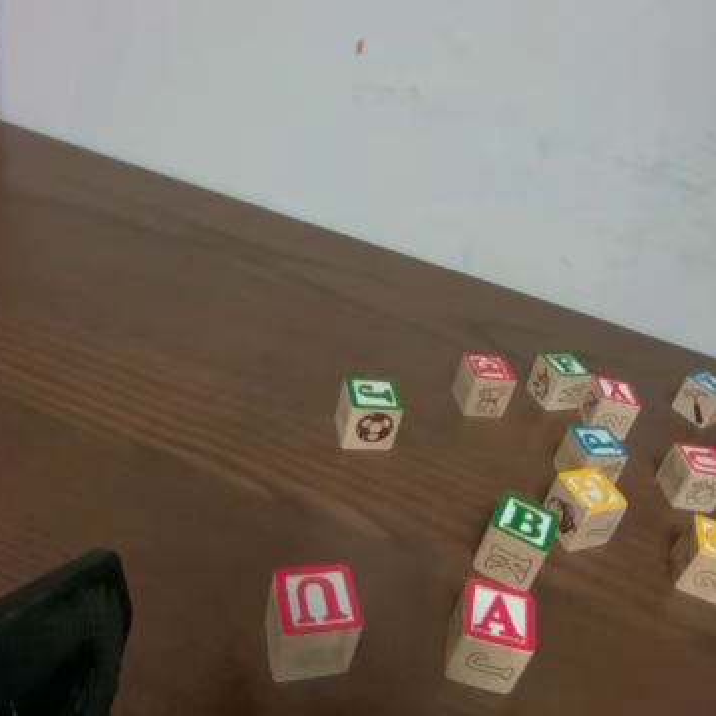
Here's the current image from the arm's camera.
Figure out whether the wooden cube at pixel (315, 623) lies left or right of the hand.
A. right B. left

B

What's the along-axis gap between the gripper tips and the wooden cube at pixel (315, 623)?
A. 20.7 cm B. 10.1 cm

B

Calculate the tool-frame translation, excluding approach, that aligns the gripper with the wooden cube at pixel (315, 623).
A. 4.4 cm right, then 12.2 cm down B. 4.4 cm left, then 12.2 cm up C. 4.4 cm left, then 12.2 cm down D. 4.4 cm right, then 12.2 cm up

C

